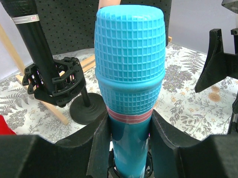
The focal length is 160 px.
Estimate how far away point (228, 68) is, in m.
0.31
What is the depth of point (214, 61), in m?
0.30
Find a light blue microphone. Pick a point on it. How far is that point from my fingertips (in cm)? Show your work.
Where the fingertips would meet: pixel (131, 110), depth ≈ 14.9 cm
Light blue microphone: pixel (130, 66), depth ≈ 8.3 cm
Forward = object depth − fingertip depth = 8.3 − 14.9 = -6.6 cm
Right of the fingertips ≈ 0.0 cm
Down from the fingertips ≈ -3.1 cm
Total distance = √(forward² + right² + down²) = √((-6.6)² + 0.0² + (-3.1)²) = 7.3 cm
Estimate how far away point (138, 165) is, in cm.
14.5
